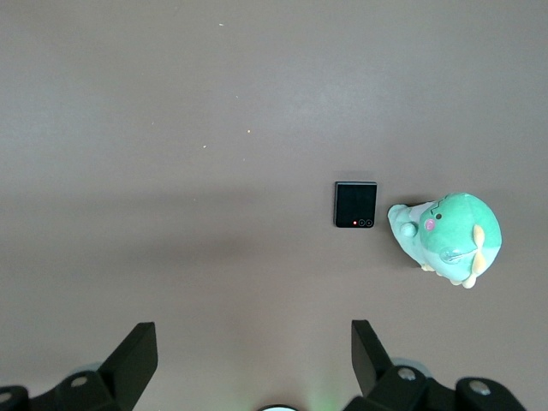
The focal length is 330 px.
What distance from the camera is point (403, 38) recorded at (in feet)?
1.792

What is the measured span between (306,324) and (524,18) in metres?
0.650

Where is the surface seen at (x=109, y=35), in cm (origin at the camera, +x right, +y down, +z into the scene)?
(-28.0, -28.7, 55.0)

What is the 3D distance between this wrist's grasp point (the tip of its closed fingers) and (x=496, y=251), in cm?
41.6

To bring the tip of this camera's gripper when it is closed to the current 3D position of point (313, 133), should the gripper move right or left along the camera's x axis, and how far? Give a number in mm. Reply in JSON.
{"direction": "right", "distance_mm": 77}

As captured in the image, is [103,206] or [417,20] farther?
[103,206]

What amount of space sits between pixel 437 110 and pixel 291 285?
0.409 metres

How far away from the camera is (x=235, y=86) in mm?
565

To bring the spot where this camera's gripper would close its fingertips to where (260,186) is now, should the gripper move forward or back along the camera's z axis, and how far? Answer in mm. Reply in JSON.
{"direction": "forward", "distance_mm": 435}

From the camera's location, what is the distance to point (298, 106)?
1.873 feet

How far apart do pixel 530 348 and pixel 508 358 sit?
0.154ft

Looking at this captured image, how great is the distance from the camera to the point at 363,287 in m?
0.636

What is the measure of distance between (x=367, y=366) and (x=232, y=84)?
52.8 cm

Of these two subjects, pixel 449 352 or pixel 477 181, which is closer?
pixel 477 181

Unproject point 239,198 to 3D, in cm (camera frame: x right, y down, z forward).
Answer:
(-6.7, -1.6, 60.3)

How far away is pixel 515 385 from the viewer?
26.62 inches

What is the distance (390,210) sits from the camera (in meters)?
0.591

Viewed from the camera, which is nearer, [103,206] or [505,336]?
[103,206]

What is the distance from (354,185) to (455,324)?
0.351 meters

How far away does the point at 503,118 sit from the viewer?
570 mm

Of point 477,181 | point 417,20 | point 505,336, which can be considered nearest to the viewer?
point 417,20

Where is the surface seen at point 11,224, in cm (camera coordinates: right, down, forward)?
(-49.8, 3.4, 61.7)

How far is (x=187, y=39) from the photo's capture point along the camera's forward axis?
21.67 inches

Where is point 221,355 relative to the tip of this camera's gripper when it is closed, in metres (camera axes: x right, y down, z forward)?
(-0.100, 0.242, 0.505)

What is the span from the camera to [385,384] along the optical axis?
102mm

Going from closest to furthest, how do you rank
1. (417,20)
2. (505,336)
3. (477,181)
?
1. (417,20)
2. (477,181)
3. (505,336)

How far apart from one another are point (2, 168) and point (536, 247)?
0.995 metres
